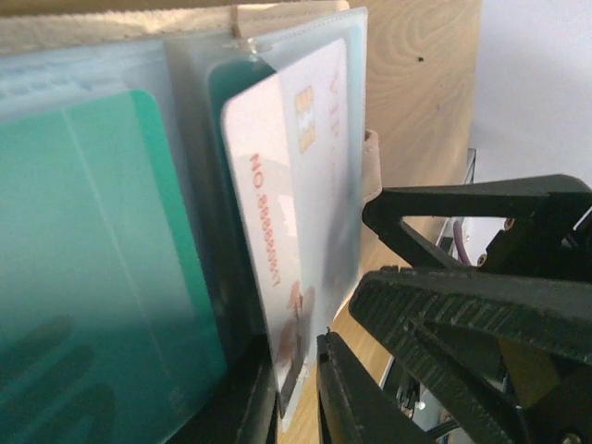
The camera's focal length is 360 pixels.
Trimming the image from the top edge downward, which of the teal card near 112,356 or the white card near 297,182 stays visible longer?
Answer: the teal card
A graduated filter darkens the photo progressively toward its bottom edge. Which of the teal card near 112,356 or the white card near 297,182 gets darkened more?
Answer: the teal card
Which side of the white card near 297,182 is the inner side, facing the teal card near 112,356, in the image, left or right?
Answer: left
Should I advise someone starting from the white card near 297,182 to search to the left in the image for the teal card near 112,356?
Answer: yes
